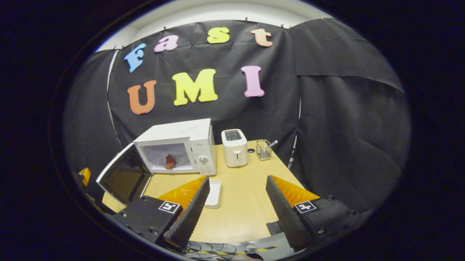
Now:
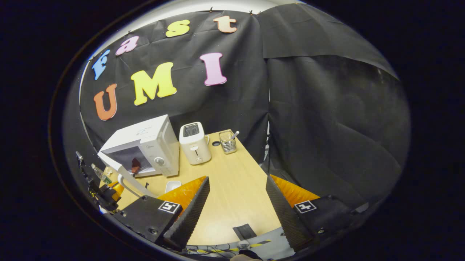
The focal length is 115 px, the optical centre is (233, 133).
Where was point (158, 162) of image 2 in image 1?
[202, 161]
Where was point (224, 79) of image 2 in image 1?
[262, 92]
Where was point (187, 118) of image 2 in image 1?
[225, 124]
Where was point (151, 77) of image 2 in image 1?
[193, 80]
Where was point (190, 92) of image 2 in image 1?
[230, 101]
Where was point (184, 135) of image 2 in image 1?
[227, 139]
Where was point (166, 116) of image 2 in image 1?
[209, 119]
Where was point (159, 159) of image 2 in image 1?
[204, 158]
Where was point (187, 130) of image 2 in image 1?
[228, 135]
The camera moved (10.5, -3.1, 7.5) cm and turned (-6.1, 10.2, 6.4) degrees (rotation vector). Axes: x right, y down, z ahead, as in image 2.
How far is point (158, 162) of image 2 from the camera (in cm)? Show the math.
Match in image 1: (202, 161)
Lens distortion: too large to triangulate
Depth by eye ~ 41.0 cm
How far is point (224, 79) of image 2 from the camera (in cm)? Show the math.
Match in image 1: (262, 92)
Lens distortion: too large to triangulate
Depth by eye ~ 78.6 cm
